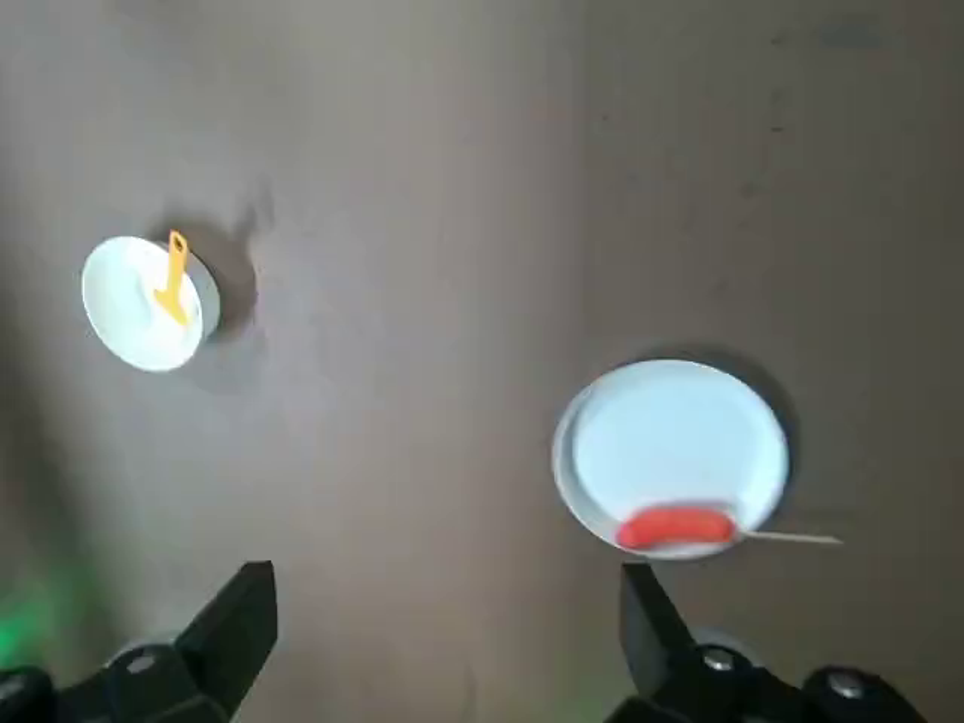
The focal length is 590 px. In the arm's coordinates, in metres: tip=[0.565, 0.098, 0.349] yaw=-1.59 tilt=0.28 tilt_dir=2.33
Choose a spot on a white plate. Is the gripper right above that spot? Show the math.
White plate: at (665, 430)
Spot straight below the gripper: (559, 304)
Error right in the picture: about 0.092 m
Error up in the picture: about -0.102 m
Picture right, in the arm's axes = (cos(yaw), sin(yaw)) = (cos(-1.59), sin(-1.59)) = (-0.019, -1.000)
Picture up, in the arm's axes = (-sin(yaw), cos(yaw)) = (1.000, -0.019)
Move = error right * picture right + error up * picture up = 0.092 * (-0.019, -1.000) + (-0.102) * (1.000, -0.019) = (-0.104, -0.090) m
New position = tip + move = (0.565, 0.098) + (-0.104, -0.090) = (0.461, 0.008) m
Distance to move = sqrt((-0.104)^2 + (-0.090)^2) = 0.138 m
Lined up (within 0.02 m)? 0.138 >= 0.02, so no
